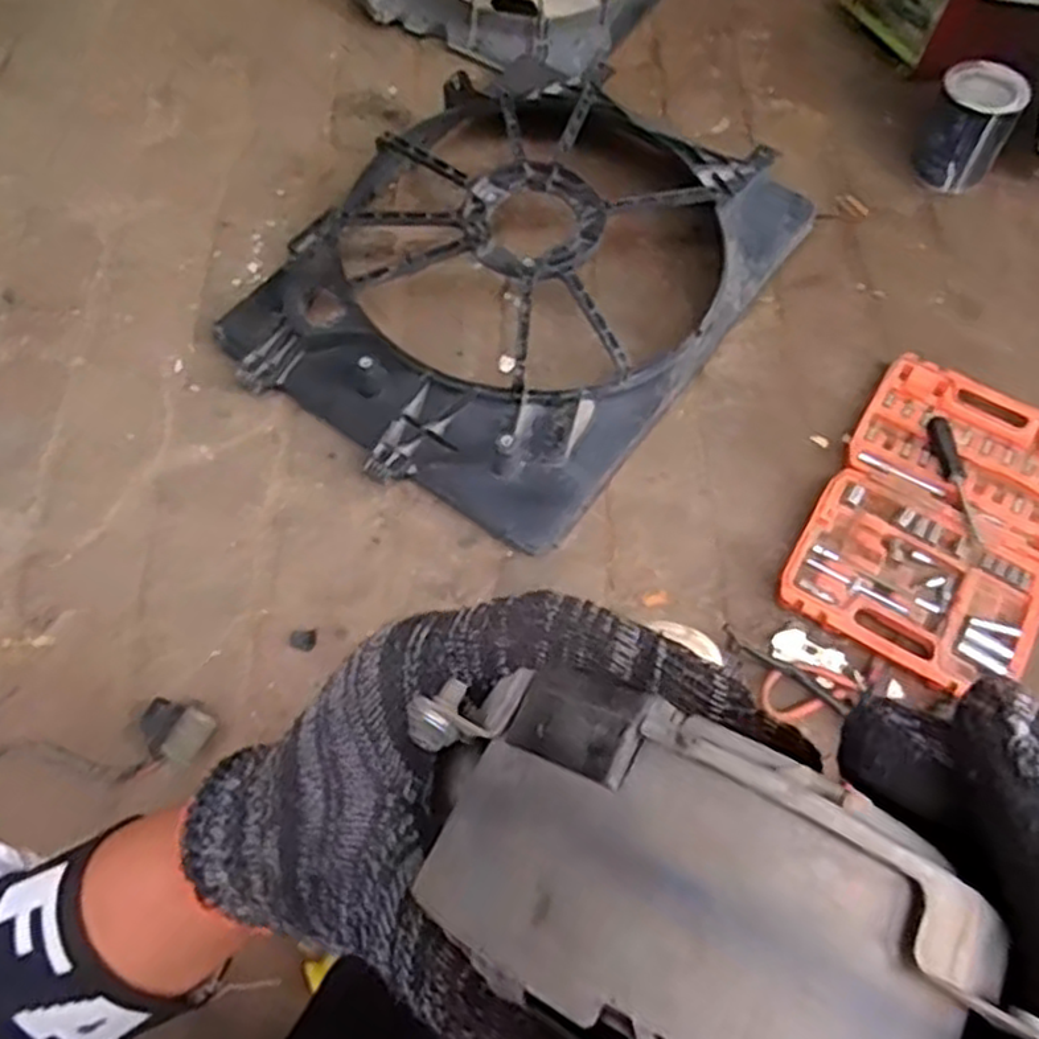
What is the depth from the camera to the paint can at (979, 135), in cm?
118.2
